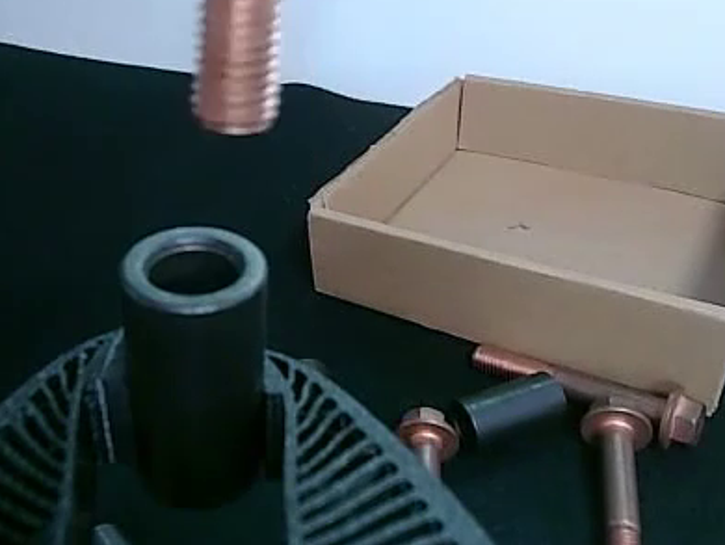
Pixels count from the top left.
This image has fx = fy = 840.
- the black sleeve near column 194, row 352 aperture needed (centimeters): 1.8
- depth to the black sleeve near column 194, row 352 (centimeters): 10.4
